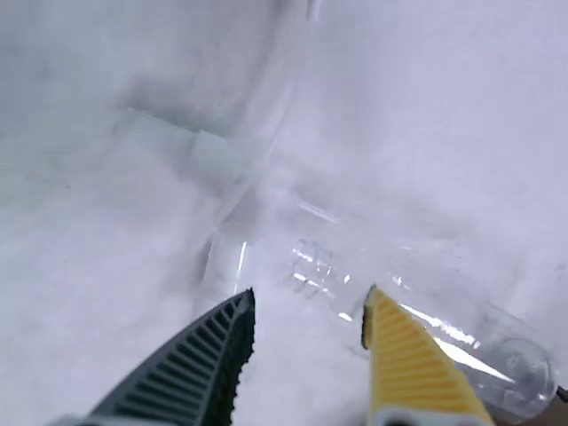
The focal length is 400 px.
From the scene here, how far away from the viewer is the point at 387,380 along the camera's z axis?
9.1cm

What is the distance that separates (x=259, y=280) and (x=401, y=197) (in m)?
0.072

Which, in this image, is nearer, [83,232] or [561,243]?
[83,232]

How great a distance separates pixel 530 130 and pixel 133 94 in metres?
0.165

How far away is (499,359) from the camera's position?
7.84 inches

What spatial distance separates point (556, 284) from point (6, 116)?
25.8cm

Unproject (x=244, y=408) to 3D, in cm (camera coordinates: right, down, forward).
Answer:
(-1.9, 9.6, 20.0)

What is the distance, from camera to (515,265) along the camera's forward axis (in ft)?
0.659

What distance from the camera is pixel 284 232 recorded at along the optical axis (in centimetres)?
16.9

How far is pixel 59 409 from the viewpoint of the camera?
0.583 ft

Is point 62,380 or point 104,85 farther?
point 62,380

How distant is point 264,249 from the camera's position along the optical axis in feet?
0.557

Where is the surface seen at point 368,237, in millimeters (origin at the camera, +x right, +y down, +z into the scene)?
(38, 10, 179)

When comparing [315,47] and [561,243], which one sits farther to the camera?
[561,243]

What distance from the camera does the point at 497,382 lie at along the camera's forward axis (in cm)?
19.6

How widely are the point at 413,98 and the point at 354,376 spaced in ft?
0.453

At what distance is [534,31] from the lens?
163 mm

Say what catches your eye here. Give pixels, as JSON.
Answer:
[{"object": "clear bottle", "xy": [418, 316]}]
